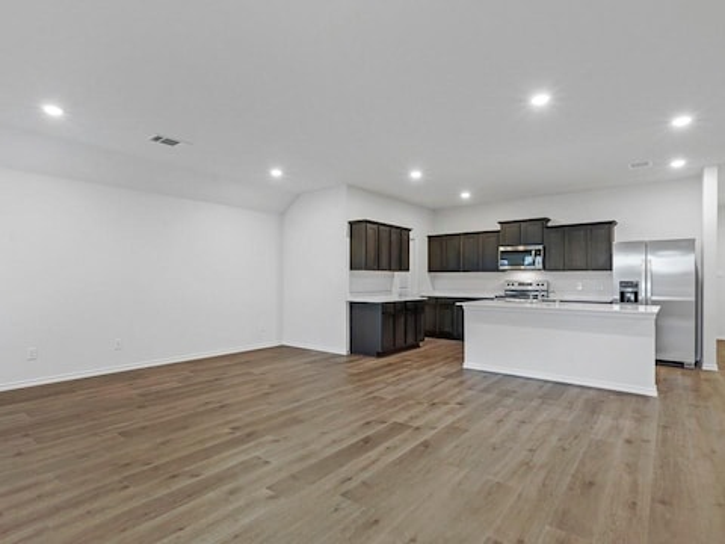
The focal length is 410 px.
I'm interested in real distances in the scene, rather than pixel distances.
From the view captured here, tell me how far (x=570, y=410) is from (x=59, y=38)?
5.07 meters

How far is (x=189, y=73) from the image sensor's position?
9.92ft

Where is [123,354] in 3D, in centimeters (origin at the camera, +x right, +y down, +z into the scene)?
(-333, 115, 553)

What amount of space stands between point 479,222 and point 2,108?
24.9 feet

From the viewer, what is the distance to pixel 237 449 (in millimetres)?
3013

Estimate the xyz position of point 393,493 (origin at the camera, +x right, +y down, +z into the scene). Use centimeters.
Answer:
(18, 133, 244)

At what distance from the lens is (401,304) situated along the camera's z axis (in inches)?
272

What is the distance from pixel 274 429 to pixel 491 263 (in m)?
6.01

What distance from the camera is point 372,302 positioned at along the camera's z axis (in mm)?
6468

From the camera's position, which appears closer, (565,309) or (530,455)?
(530,455)

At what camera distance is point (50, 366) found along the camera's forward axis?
4853mm

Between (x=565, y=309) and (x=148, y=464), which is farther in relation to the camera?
(x=565, y=309)

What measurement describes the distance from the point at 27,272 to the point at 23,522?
144 inches

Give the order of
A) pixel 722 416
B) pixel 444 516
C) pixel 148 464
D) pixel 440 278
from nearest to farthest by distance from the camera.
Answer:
1. pixel 444 516
2. pixel 148 464
3. pixel 722 416
4. pixel 440 278

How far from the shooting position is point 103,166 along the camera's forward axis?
5073 millimetres

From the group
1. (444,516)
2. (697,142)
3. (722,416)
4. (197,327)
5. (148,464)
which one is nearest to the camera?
(444,516)

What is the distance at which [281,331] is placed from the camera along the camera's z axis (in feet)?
25.1

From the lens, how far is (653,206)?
6.73 meters

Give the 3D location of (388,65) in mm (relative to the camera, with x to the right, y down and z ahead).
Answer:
(189, -1499, 2955)

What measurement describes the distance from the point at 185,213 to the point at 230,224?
0.81m

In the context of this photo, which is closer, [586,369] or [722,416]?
[722,416]

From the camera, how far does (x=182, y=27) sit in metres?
2.46

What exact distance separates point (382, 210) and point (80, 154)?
475 centimetres
